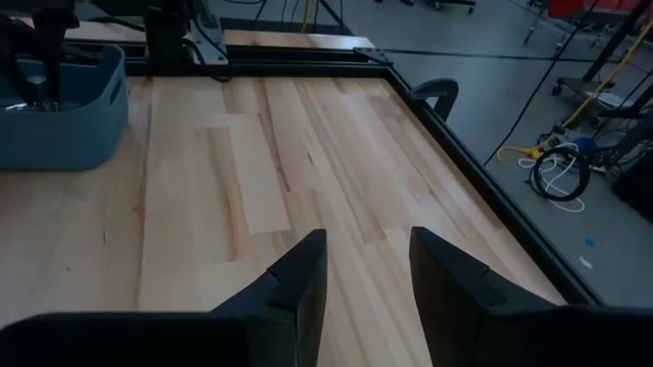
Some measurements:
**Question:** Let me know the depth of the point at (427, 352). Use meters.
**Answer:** That's 0.271 m.

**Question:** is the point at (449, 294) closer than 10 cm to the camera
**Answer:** yes

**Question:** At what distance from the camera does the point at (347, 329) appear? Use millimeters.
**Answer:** Close to 272 mm.

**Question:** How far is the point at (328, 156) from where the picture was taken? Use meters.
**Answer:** The point at (328, 156) sits about 0.425 m away.

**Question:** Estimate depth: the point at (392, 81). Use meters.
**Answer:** 0.591 m or so.

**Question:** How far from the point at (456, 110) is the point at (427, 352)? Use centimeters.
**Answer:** It's about 231.8 cm.

